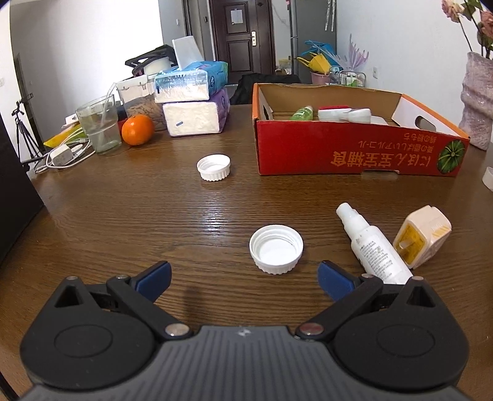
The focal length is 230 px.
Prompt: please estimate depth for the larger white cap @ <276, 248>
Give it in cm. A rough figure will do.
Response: 18

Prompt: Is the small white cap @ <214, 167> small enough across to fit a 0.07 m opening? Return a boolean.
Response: true

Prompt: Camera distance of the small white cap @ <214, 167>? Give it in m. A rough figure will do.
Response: 0.28

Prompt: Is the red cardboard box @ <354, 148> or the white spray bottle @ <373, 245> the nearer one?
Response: white spray bottle

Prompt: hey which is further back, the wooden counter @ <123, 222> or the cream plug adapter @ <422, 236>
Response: wooden counter

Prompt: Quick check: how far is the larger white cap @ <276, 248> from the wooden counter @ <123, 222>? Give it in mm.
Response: 171

